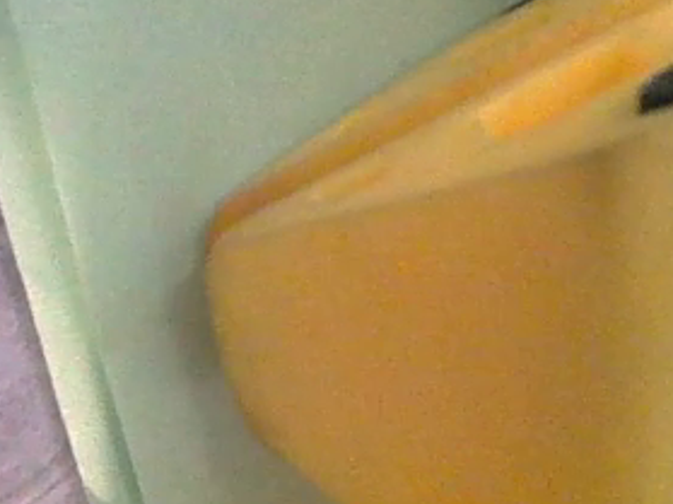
[request] How far from the camera would you say pixel column 232, row 259 is in inches? Answer in JSON.
[reply] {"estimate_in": 2.5}
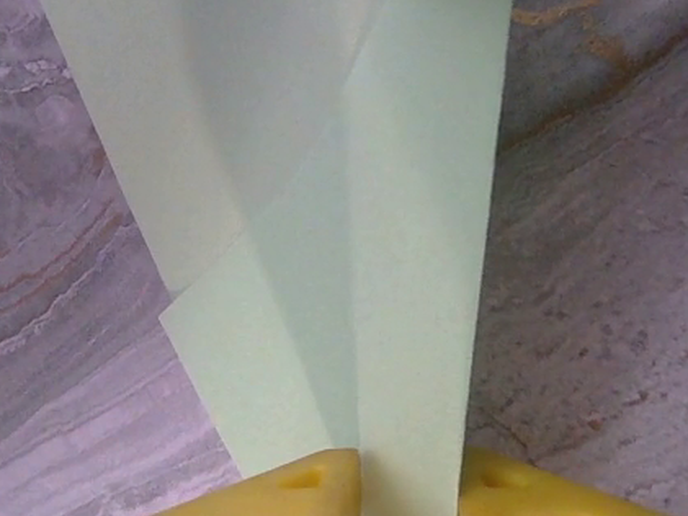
[request] How far from the camera would you say pixel column 224, row 242 is in inches? Answer in JSON.
[reply] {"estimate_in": 4.6}
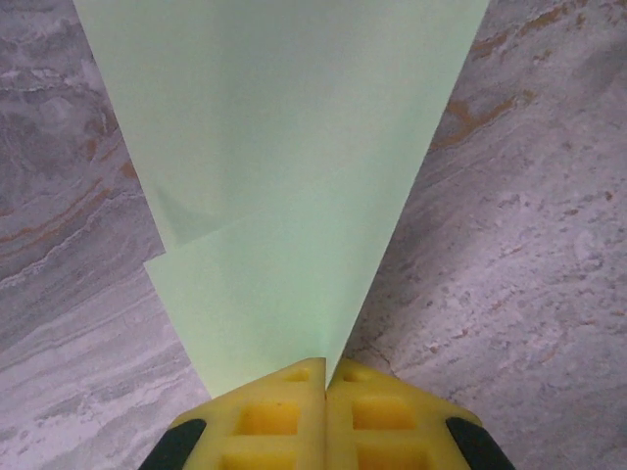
[request] How far from the camera would you say pixel column 106, row 436 is in inches? Answer in JSON.
[reply] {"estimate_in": 3.9}
